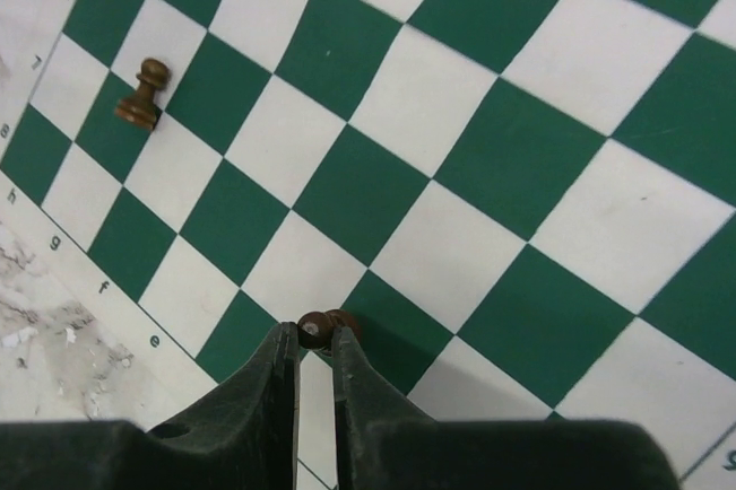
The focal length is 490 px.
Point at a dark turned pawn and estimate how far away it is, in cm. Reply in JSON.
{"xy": [136, 110], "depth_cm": 19.5}
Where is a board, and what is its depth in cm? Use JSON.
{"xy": [499, 174], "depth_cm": 15.5}
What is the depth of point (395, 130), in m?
0.167
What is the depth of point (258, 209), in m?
0.188
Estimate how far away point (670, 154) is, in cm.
13.8
